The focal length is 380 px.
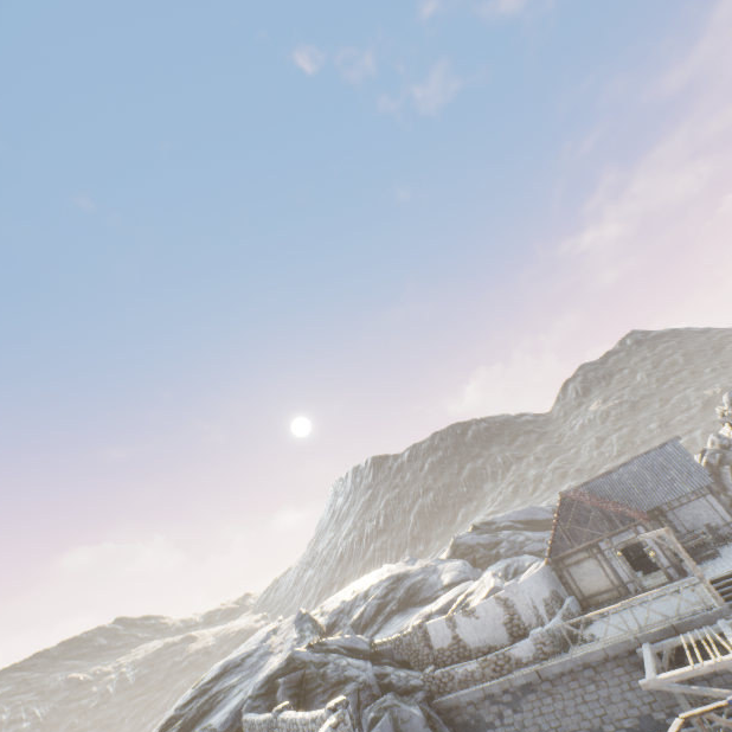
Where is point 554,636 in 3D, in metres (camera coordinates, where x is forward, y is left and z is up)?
(18.20, -9.10, -13.10)

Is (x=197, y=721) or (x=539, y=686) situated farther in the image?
(x=197, y=721)

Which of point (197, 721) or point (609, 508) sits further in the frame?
point (197, 721)

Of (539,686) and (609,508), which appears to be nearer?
(539,686)

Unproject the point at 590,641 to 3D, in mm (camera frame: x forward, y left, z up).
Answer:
(16735, -9932, -12245)

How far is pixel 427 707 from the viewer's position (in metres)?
18.8

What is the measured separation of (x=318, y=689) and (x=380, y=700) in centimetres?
339

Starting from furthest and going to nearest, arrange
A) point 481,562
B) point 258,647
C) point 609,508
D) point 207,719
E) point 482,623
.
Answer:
point 481,562
point 258,647
point 207,719
point 609,508
point 482,623

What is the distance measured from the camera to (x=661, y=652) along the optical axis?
15104 millimetres

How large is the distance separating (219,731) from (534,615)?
17.6 metres

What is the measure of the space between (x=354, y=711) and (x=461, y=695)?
5.26 m

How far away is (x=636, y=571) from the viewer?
25.0m

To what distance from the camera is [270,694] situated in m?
20.2

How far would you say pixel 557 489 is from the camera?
254 feet

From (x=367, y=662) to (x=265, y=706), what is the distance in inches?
224

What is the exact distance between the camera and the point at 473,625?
65.8 ft

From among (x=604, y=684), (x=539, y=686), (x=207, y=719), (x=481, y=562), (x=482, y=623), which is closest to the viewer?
(x=604, y=684)

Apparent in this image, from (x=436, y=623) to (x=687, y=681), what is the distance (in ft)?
35.8

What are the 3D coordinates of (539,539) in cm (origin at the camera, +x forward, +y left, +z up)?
(3736, -1712, -1725)

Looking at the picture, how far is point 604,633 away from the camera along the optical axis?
16.2 metres

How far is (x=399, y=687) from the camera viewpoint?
19475 millimetres

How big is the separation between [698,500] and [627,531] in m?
6.84

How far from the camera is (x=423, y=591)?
32.0 m
